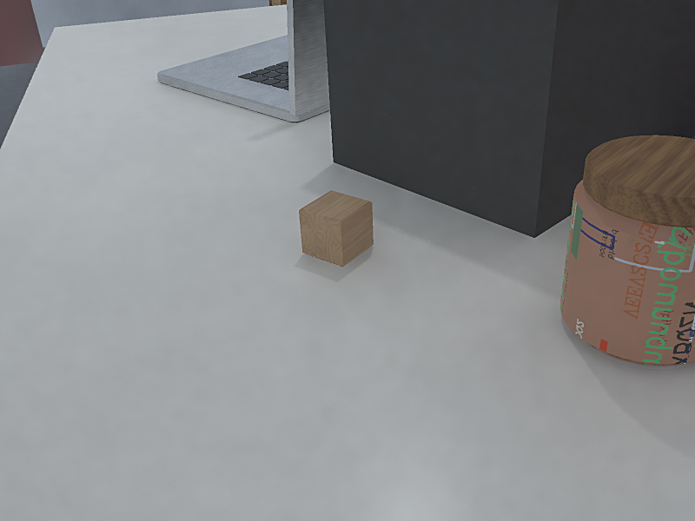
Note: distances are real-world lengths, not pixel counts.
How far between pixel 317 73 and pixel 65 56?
453 mm

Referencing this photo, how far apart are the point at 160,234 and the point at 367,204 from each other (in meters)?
0.16

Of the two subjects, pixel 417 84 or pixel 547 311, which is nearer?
pixel 547 311

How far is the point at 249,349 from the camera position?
1.295 feet

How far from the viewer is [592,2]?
17.01 inches

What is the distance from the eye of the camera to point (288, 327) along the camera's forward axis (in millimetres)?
410

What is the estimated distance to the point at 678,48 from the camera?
0.54 metres

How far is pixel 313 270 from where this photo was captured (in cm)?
46.3

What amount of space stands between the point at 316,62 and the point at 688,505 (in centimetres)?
51.4

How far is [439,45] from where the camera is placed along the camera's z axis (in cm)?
48.0

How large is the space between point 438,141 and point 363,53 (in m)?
0.09

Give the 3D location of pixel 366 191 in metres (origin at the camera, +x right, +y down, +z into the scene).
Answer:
(0.015, -0.054, 0.561)

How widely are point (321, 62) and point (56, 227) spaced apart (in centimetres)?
29.6

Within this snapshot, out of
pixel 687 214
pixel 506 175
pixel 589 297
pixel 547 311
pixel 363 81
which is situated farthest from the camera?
pixel 363 81

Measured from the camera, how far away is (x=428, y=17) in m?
0.48

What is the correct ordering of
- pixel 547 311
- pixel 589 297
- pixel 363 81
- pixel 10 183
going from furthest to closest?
pixel 10 183 > pixel 363 81 > pixel 547 311 > pixel 589 297

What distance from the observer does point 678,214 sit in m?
0.32

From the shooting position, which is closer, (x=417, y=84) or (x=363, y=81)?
(x=417, y=84)

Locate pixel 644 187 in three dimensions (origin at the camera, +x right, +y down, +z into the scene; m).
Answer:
(0.136, -0.034, 0.329)

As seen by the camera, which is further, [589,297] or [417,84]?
[417,84]

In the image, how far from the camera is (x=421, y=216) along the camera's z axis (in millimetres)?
520

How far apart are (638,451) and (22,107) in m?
0.72

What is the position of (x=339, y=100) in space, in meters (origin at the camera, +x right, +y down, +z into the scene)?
(-0.007, -0.128, 0.575)
